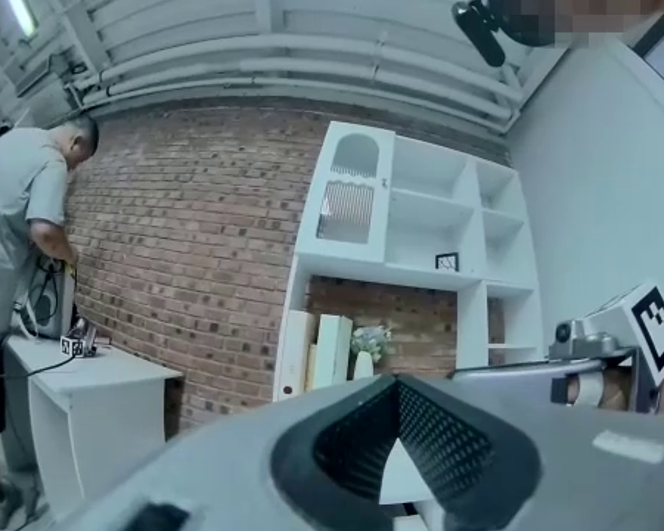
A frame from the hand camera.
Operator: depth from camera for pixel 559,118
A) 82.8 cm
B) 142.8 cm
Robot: A
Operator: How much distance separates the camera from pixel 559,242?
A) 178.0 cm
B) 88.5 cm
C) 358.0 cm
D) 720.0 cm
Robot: B
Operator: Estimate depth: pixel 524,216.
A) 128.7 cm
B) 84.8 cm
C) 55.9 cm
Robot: B
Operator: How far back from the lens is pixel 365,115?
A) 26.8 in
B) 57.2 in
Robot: B
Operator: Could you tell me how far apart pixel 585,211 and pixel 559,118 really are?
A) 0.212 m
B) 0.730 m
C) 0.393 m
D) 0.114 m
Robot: B
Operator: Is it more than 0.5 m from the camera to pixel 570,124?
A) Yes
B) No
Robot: A
